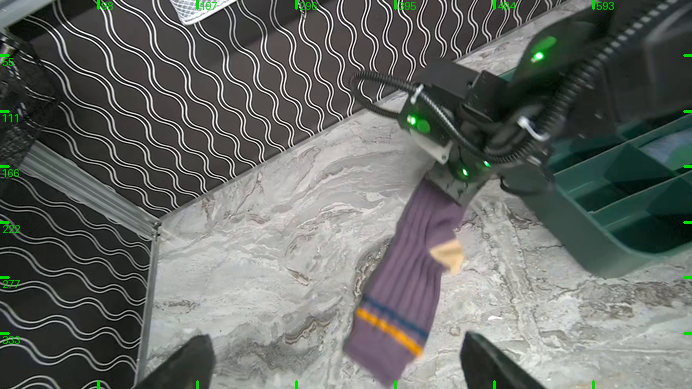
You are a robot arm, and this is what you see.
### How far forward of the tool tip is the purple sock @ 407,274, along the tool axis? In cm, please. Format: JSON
{"answer_cm": 21.1}

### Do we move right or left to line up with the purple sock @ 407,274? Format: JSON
{"answer": "right"}

